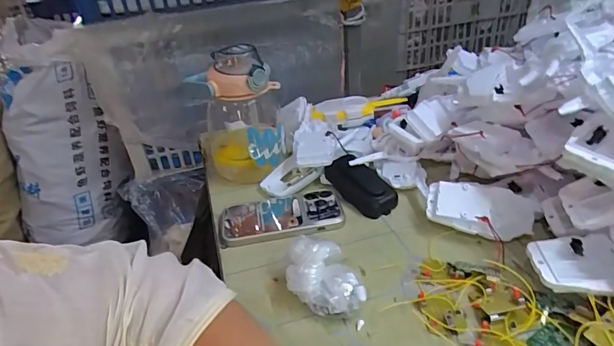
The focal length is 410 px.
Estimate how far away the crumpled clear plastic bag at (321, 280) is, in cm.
39.5
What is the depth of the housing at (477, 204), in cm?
45.8
